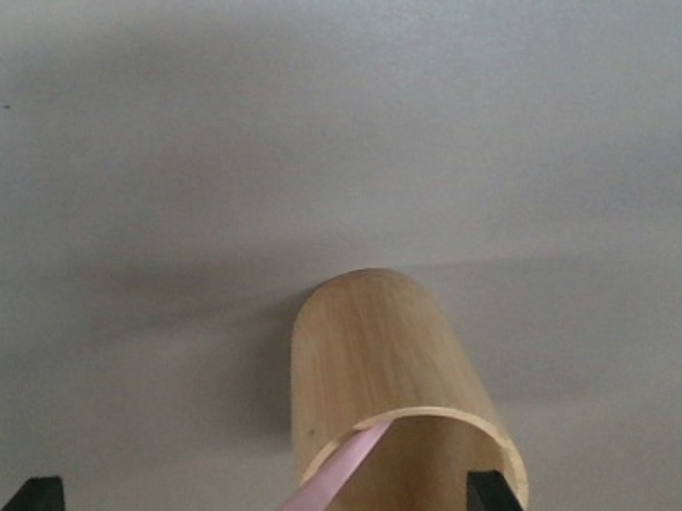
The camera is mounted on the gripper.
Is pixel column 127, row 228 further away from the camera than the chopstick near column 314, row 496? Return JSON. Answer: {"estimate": true}
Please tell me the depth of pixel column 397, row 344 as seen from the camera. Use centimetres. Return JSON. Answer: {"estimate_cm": 26.6}
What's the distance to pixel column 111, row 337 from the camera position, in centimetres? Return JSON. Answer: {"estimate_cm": 34.0}
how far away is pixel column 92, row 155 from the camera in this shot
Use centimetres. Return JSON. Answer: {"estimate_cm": 30.8}
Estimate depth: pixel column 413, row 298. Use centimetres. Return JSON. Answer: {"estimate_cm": 31.8}
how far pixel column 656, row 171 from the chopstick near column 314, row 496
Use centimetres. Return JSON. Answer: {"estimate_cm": 23.2}
